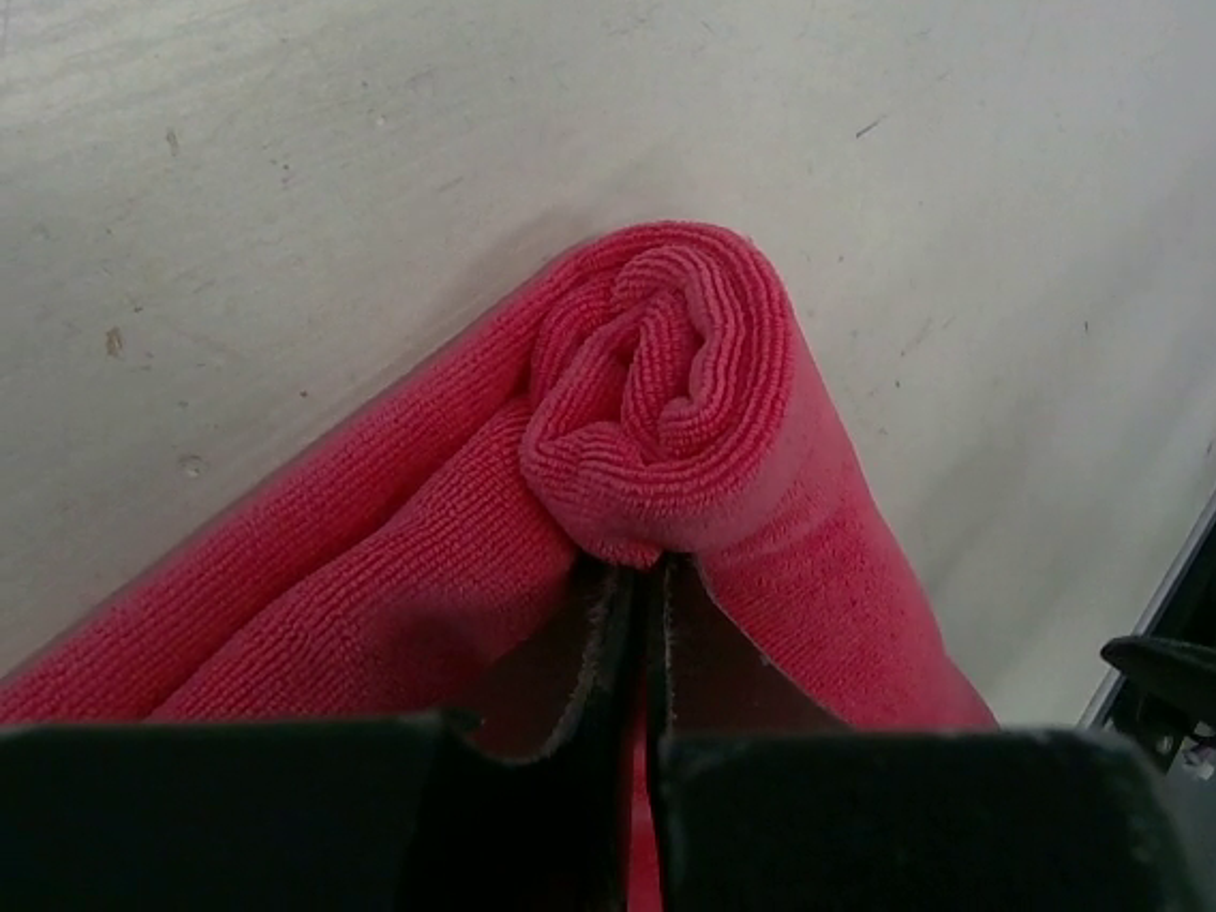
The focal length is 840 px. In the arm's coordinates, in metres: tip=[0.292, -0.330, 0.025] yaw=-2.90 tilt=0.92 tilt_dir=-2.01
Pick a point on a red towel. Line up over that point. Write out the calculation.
Red towel: at (634, 414)
Spot straight below the gripper: (652, 542)
Offset right in the image ≈ -0.017 m
Offset up in the image ≈ 0.028 m
Image right, in the arm's axes = (cos(yaw), sin(yaw)) = (cos(-2.90), sin(-2.90)) = (-0.971, -0.239)
Image up, in the arm's axes = (-sin(yaw), cos(yaw)) = (0.239, -0.971)
Move = offset right × image right + offset up × image up = -0.017 × (-0.971, -0.239) + 0.028 × (0.239, -0.971) = (0.023, -0.023) m
New position = tip + move = (0.292, -0.330) + (0.023, -0.023) = (0.315, -0.353) m
Length of the move = √(0.023² + (-0.023)²) = 0.033 m
Already lined up (within 0.02 m)? 0.033 ≥ 0.02, so no
